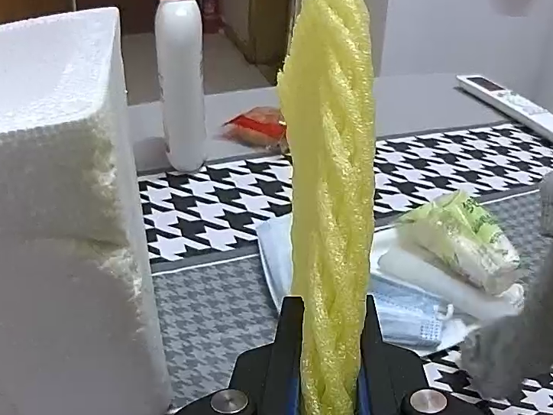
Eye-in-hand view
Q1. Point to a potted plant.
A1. Can't see any potted plant

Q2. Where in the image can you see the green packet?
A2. column 464, row 241

